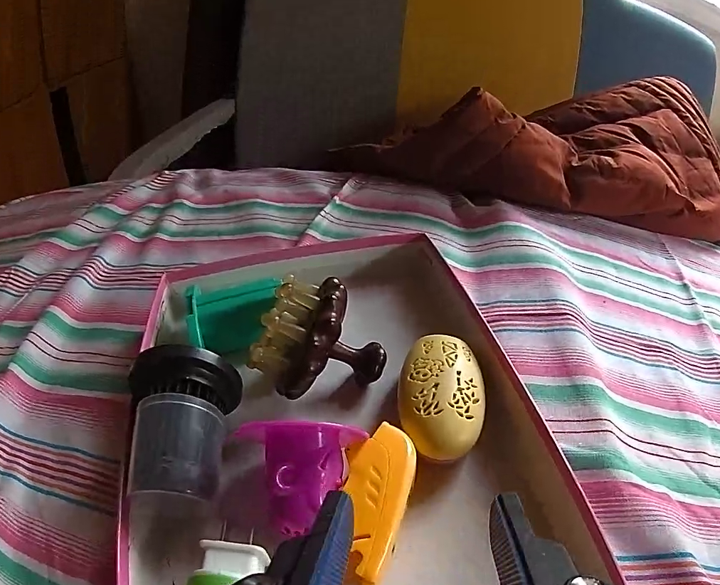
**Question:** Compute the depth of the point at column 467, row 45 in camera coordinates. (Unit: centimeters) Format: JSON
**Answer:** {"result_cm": 80.4}

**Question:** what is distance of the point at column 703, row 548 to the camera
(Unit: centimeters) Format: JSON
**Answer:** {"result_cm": 13.9}

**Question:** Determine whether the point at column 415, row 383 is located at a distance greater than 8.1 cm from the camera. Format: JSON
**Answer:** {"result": true}

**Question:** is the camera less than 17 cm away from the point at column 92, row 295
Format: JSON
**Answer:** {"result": false}

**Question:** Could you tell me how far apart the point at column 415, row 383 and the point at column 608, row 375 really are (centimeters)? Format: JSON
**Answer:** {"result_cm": 13.4}

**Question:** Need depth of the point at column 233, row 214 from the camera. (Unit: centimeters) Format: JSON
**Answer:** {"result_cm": 40.3}

